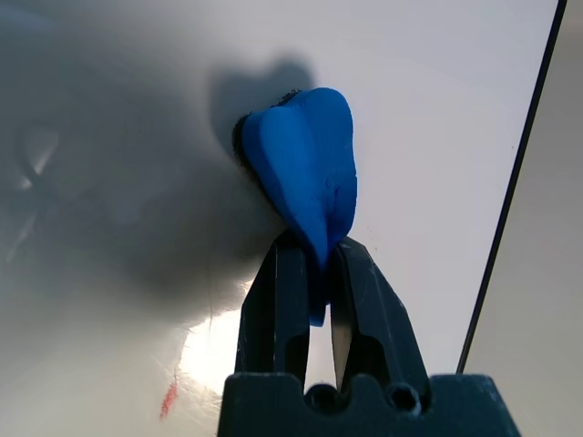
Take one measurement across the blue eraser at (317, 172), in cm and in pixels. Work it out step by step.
Physical span ≈ 2.9 cm
Edge pixels: (270, 201), (353, 151)
Span in the image = sqrt((353 - 270)^2 + (201 - 151)^2) = 97 px
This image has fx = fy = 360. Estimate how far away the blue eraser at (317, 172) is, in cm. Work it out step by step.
Distance = focal length * physical span / span in the image = 360 * 2.9 / 97 = 10.8 cm
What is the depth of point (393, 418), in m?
0.058
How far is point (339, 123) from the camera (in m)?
0.104
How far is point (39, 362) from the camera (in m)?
0.103
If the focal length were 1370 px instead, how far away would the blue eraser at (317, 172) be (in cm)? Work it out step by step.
Distance = focal length * physical span / span in the image = 1370 * 2.9 / 97 = 41.0 cm
